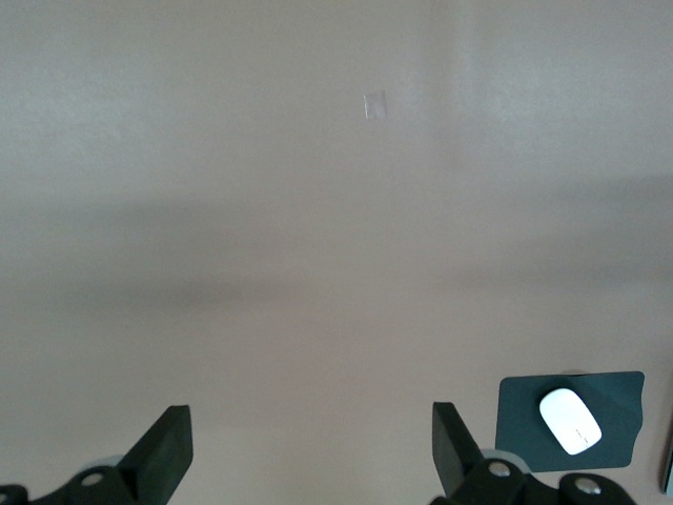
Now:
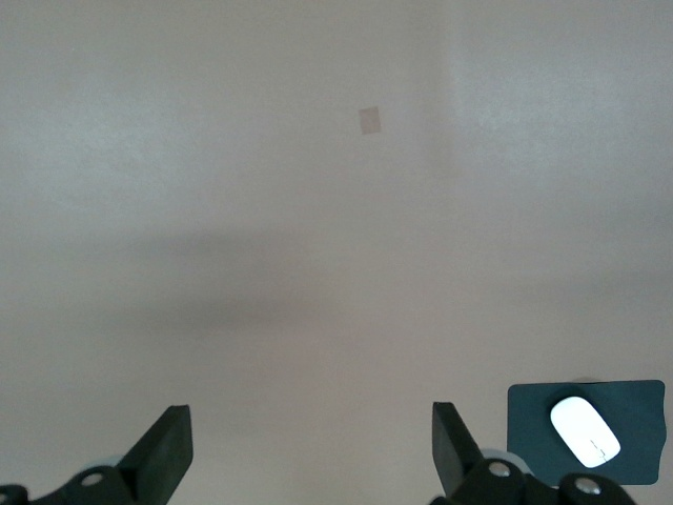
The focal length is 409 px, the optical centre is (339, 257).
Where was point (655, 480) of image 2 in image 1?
[628, 463]
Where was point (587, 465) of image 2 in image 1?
[570, 452]
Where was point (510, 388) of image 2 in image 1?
[502, 381]
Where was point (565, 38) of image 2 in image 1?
[579, 29]
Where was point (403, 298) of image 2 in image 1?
[402, 292]
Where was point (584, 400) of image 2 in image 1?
[571, 391]
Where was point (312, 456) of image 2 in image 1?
[303, 451]
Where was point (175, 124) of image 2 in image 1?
[159, 99]
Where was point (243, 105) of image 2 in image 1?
[238, 81]
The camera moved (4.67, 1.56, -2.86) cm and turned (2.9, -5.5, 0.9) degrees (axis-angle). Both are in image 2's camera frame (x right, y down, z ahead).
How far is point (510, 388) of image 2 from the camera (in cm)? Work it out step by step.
Match in image 1: (502, 381)
Lens distortion: small
Without the rotation = (502, 381) rotated by (-2.9, 5.5, -0.9) degrees = (555, 407)
Parallax in x = 555 − 510 = 45 px
Pixels from centre = 555 − 339 = 216 px
Depth = (focal length × move right − pixels from centre × move ahead) ÷ parallax = (409 × 4.67 − 216 × (-2.86)) ÷ 45 = (1910.03 − (-617.76)) ÷ 45 = 2527.79 ÷ 45 = 56.2 cm
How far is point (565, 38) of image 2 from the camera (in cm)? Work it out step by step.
Match in image 1: (579, 29)
Lens distortion: small
Without the rotation = (579, 29) rotated by (-2.9, 5.5, -0.9) degrees = (624, 38)
Parallax in x = 624 − 565 = 59 px
Pixels from centre = 624 − 339 = 285 px
Depth = (focal length × move right − pixels from centre × move ahead) ÷ parallax = (409 × 4.67 − 285 × (-2.86)) ÷ 59 = (1910.03 − (-815.1)) ÷ 59 = 2725.13 ÷ 59 = 46.2 cm
